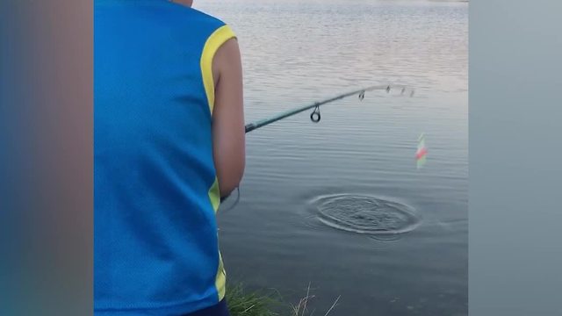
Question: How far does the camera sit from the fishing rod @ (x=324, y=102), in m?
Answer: 2.886

